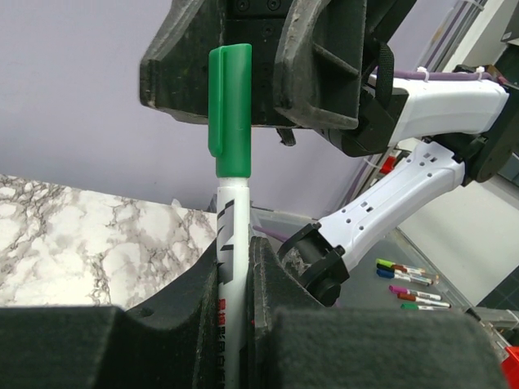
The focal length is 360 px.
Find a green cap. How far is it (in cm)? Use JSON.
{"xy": [230, 57], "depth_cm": 10.5}
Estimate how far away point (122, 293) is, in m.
0.440
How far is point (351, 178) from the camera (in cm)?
82.2
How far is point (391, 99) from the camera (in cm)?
29.2
